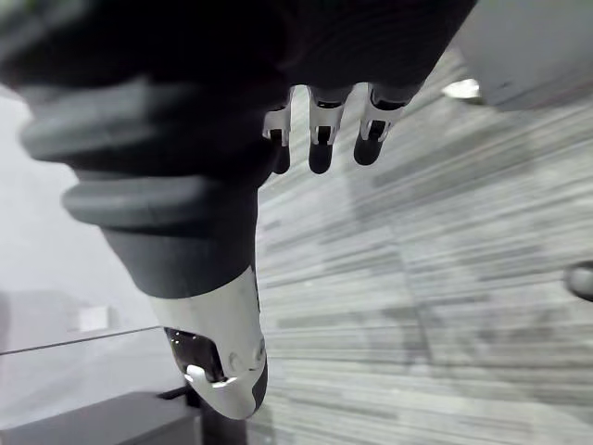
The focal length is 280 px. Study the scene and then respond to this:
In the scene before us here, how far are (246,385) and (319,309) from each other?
0.74 m

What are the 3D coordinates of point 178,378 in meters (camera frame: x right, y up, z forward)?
(-0.453, -0.596, 1.139)

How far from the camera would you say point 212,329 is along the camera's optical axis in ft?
0.23

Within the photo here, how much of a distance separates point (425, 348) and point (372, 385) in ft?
0.57

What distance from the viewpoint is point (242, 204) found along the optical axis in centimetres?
6.2

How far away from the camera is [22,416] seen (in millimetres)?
810

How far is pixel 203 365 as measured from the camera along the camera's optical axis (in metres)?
0.07

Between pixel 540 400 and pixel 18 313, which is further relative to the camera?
pixel 18 313

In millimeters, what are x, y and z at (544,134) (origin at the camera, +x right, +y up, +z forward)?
(446, 171, 483)

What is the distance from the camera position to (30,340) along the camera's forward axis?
873 millimetres

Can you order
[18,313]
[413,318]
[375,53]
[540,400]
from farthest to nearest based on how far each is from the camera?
[18,313]
[413,318]
[540,400]
[375,53]

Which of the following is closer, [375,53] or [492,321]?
[375,53]

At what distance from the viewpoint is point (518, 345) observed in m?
0.49

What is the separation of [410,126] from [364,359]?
569mm

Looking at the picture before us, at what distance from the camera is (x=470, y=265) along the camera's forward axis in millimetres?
550

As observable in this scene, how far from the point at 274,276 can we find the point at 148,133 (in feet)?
2.96

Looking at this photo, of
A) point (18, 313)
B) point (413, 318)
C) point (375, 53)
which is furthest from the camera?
point (18, 313)

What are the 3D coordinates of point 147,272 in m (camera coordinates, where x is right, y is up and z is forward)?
(-0.031, -0.009, 0.061)

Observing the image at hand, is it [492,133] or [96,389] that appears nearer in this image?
[492,133]

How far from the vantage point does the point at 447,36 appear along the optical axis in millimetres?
69

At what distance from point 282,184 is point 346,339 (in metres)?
0.51

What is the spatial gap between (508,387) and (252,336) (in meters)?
0.64

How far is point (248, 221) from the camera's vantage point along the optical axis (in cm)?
6.8
